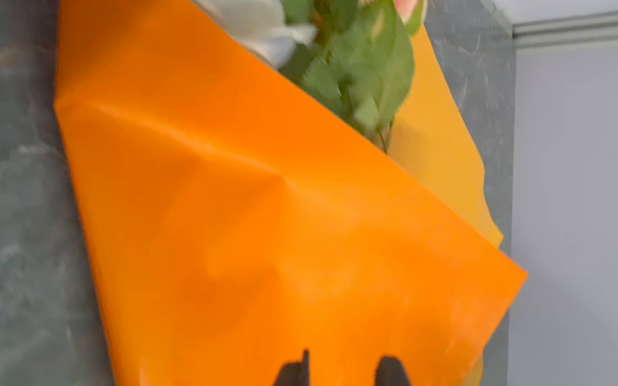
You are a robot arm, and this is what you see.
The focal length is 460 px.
Calculate the distance from the spot at pixel (404, 22) to the spot at pixel (114, 303). (Unit: centimetres) Reply in plain English.
Just about 17.2 cm.

How far into the scene is the spot at pixel (39, 134), counting from the camera, in centimetres? Reply in plain English.
Close to 15.9 cm.

What is the distance between the camera and the spot at pixel (474, 161), in centimetres? Reply in plain English.
The camera is 51.7 cm from the spot at pixel (474, 161).

What's farther from the viewpoint: the spot at pixel (404, 22) or the spot at pixel (104, 289)? Reply in plain English.
That would be the spot at pixel (404, 22).

Please give distance of the spot at pixel (474, 161) from the spot at pixel (104, 289). (Unit: centimetres) Reply in plain English.
Roughly 43.7 cm in a straight line.

Give me the range from the camera to the spot at pixel (549, 347). (Unit: centimetres) Reply in plain English.
Approximately 71.1 cm.

Tell me how far it is between the spot at pixel (549, 347) and the spot at pixel (39, 134). (Unit: centimetres) Reply in plain English.
75.3 cm

